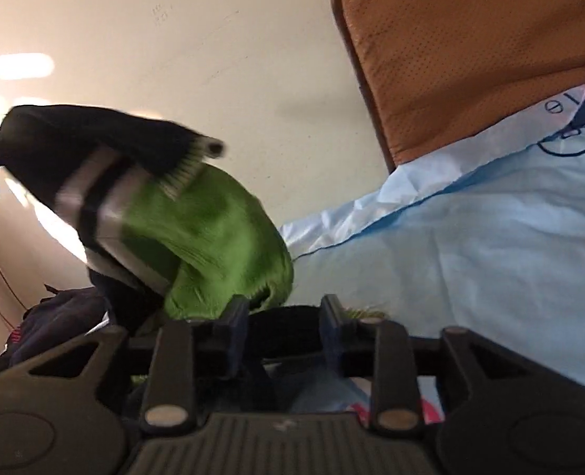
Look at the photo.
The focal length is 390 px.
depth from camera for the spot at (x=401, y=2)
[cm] 33.1 centimetres.
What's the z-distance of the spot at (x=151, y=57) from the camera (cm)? 42.9 centimetres.
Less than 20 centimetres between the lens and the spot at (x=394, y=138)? No.
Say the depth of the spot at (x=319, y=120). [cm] 44.1 centimetres.
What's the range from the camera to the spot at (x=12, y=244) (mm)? 668 millimetres.
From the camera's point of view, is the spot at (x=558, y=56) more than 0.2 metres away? Yes.
